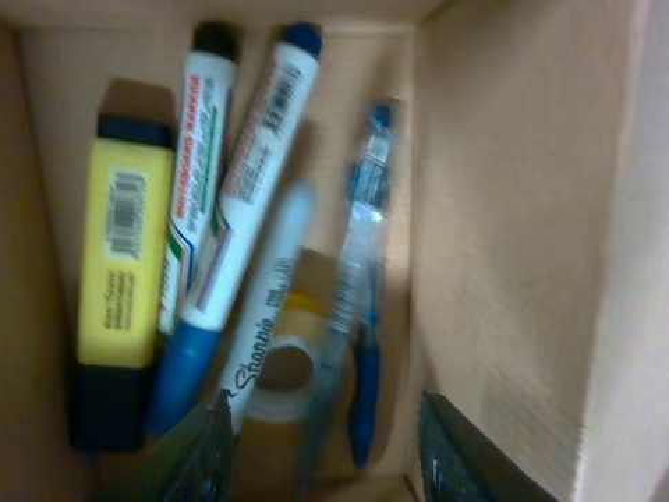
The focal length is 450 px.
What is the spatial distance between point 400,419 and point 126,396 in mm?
111

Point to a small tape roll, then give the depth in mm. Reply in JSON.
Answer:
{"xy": [283, 370], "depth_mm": 173}

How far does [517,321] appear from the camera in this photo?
0.11 meters

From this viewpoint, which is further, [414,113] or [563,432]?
[414,113]

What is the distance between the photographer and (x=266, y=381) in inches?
6.77

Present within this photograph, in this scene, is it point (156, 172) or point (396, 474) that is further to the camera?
point (396, 474)

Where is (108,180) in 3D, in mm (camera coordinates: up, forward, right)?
(22, 140, -71)

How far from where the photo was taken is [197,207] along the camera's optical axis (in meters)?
0.15

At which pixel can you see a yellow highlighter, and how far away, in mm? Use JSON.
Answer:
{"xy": [124, 265], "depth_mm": 146}

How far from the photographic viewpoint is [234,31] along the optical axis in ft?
0.48

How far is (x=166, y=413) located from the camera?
153 mm

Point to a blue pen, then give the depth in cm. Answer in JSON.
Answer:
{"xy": [361, 278], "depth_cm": 17.5}

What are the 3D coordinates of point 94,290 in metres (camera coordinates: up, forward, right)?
(-0.013, 0.146, -0.079)

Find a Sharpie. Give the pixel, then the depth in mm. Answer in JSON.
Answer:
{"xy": [262, 335], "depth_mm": 152}

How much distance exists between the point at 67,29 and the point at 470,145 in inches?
5.07

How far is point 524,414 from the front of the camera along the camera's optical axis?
108mm

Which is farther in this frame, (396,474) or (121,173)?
(396,474)

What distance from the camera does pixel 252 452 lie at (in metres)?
0.18

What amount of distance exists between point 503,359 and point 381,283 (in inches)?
2.74

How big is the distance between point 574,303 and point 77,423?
15.9 cm

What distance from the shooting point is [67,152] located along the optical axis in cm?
14.7
